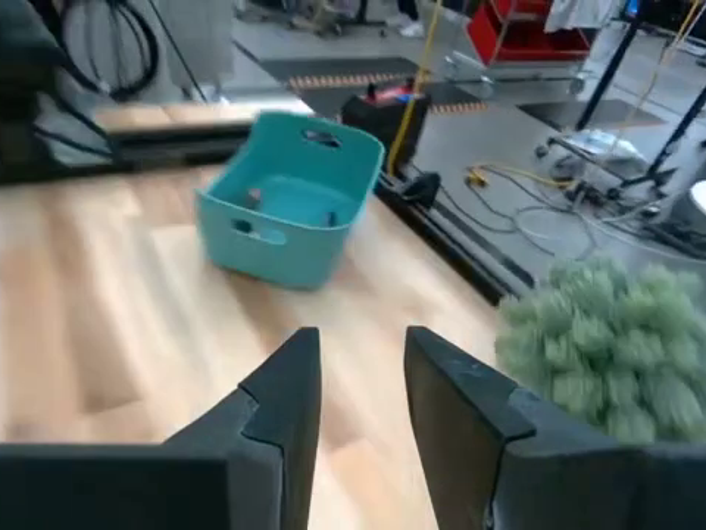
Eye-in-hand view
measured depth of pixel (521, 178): 2796 mm
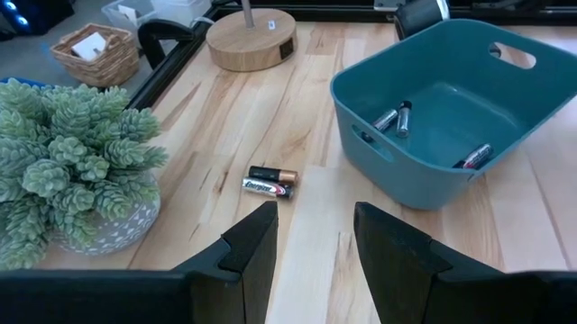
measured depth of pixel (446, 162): 289 mm
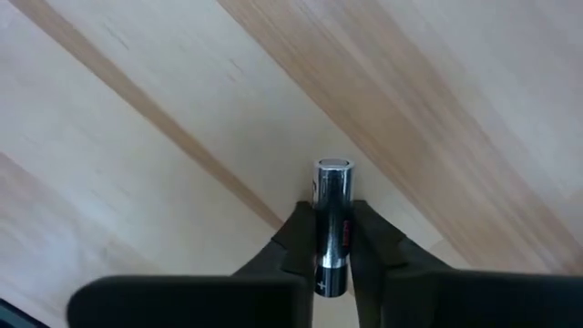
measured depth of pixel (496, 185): 108 mm
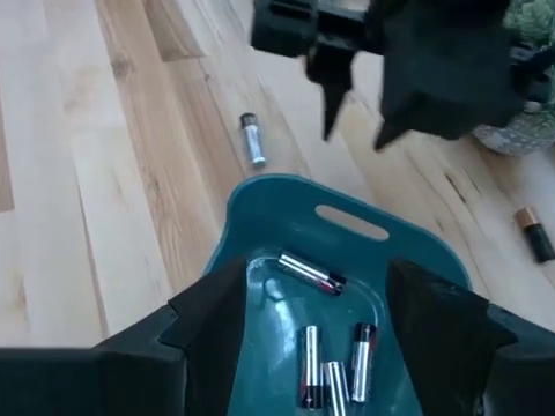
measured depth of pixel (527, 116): 291 mm
